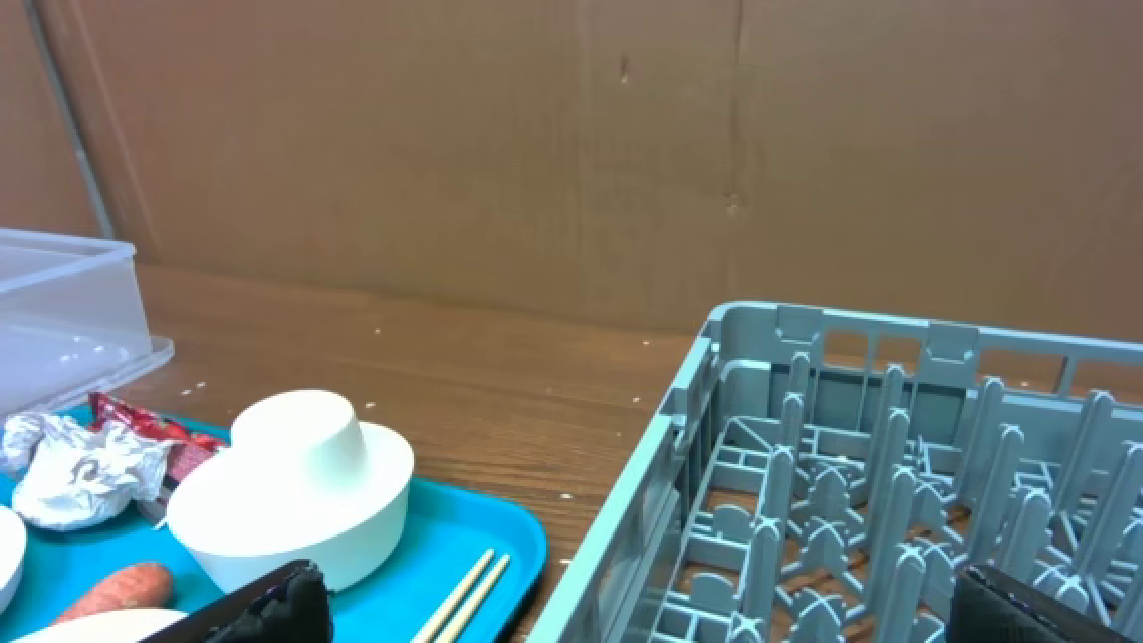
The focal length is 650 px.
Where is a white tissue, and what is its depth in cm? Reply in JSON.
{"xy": [95, 471], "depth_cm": 37.0}
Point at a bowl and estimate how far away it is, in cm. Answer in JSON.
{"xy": [296, 495], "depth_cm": 32.1}
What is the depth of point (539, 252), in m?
0.663
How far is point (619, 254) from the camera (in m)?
0.636
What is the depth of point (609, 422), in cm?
50.0
